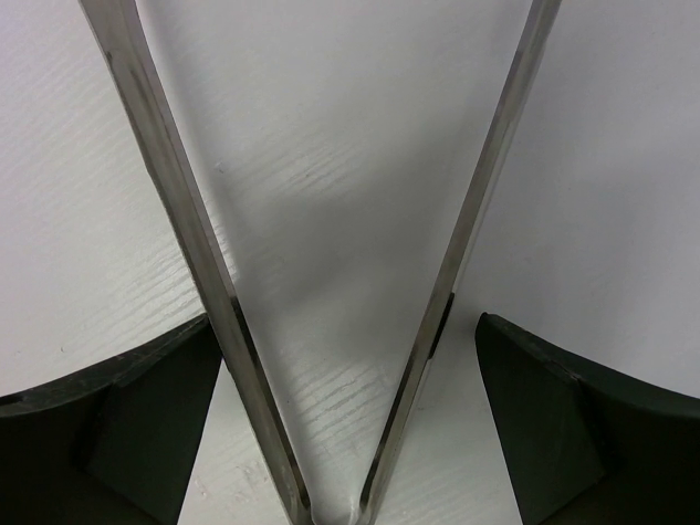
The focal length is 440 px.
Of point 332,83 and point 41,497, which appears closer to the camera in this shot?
point 41,497

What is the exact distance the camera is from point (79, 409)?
0.073m

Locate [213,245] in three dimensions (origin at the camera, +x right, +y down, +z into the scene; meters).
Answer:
(-0.046, -0.006, 0.148)

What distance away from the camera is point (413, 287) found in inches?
5.85

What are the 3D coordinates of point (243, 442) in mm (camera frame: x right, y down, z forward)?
(-40, 68, 165)

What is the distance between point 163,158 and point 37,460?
0.335 feet

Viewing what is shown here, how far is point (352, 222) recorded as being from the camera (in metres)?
0.145

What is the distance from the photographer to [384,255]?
14.6 cm

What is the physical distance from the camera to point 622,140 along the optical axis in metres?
0.136

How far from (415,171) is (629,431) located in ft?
0.312

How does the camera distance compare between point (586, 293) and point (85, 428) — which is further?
point (586, 293)

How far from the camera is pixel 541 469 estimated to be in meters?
0.097

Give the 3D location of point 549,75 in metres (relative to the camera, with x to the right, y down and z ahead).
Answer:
(0.061, -0.057, 0.133)

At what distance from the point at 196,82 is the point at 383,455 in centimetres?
14.6

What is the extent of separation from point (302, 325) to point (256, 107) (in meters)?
0.074

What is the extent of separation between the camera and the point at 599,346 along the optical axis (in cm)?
15.1

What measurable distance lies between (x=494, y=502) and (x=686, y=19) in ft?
0.572

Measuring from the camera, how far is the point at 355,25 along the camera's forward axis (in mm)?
132

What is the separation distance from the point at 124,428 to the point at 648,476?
92mm

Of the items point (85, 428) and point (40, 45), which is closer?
point (85, 428)

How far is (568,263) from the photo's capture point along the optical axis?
14.5cm
